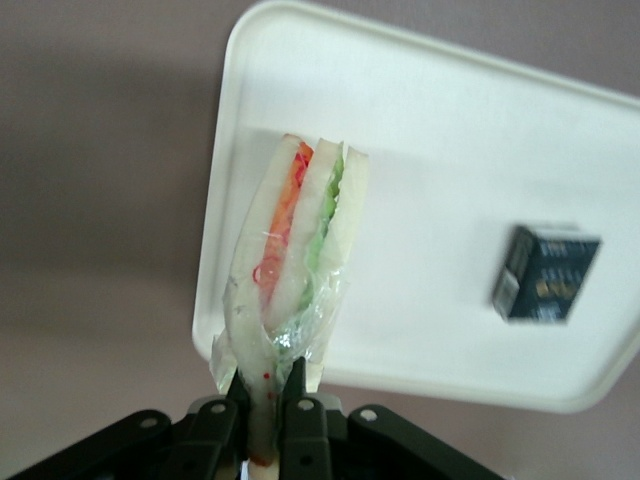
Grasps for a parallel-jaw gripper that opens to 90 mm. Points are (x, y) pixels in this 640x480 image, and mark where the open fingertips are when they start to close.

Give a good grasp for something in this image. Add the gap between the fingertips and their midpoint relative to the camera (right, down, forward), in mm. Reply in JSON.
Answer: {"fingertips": [[484, 286], [587, 287]], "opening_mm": 86, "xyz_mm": [170, 33, 307]}

